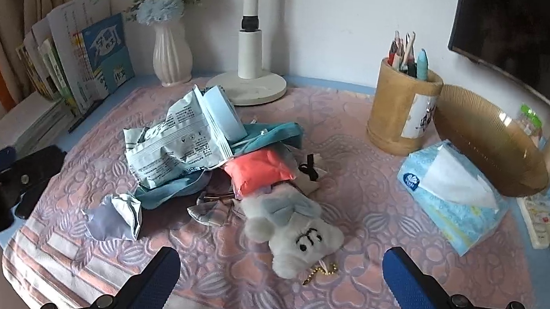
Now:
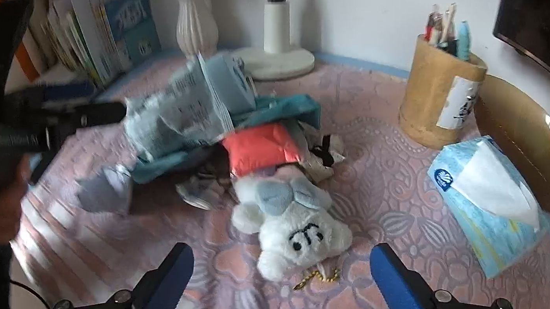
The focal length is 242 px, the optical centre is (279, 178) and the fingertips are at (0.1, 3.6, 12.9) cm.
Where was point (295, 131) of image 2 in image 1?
[285, 153]
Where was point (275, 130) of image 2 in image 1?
[268, 153]
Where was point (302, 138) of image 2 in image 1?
[292, 158]
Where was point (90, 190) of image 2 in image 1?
[98, 220]
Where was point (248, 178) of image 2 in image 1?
[251, 197]
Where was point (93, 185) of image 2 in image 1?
[100, 214]
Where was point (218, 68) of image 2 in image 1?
[215, 100]
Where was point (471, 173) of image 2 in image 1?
[434, 173]
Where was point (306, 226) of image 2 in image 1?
[307, 231]
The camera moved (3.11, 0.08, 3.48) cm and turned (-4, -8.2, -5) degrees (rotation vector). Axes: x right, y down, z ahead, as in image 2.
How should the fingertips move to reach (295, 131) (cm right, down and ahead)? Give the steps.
Match in image 1: (285, 153)
Lens distortion: small
With the camera's turn undone = (285, 153) rotated by (4, 8.2, 5) degrees = (323, 137)
Shift in x = 323 - 295 = 28 px
Pixels from centre = 323 - 279 = 44 px
Depth = (focal length * move right - pixels from centre * move ahead) / shift = (242 * 3.11 - 44 * 3.48) / 28 = (752.62 - 153.12) / 28 = 599.5 / 28 = 21.4 cm
Right of the camera = (x - centre x) * depth / focal length = (295 - 279) * 21.4 / 242 = 1.4 cm
Down from the camera = (y - centre y) * depth / focal length = (131 - 178) * 21.4 / 242 = -4.2 cm
From the fingertips = (right, down, depth) - fingertips = (1.4, -4.2, 21.4) - (0.1, 3.6, 12.9) = (1.3, -7.8, 8.5) cm
Between the fingers? no
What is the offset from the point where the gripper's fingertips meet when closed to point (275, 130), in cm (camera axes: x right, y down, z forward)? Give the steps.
Match in image 1: (268, 153)
Lens distortion: small
With the camera's turn undone = (268, 153) rotated by (4, 8.2, 5) degrees = (306, 136)
Shift in x = 306 - 275 = 31 px
Pixels from centre = 306 - 279 = 27 px
Depth = (focal length * move right - pixels from centre * move ahead) / shift = (242 * 3.11 - 27 * 3.48) / 31 = (752.62 - 93.96) / 31 = 658.66 / 31 = 21.2 cm
Right of the camera ≈ -0.4 cm
Down from the camera ≈ -4.4 cm
From the fingertips = (right, down, depth) - fingertips = (-0.4, -4.4, 21.2) - (0.1, 3.6, 12.9) = (-0.5, -8.0, 8.3) cm
Between the fingers? no
